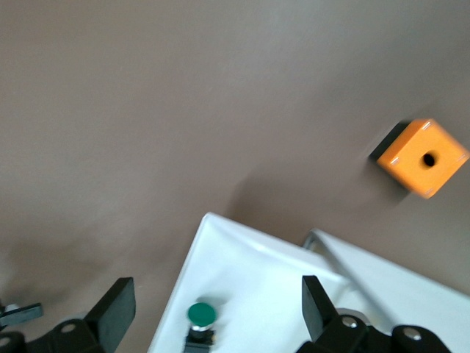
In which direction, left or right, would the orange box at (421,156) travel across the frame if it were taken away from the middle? Right
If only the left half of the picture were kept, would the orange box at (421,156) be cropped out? Yes
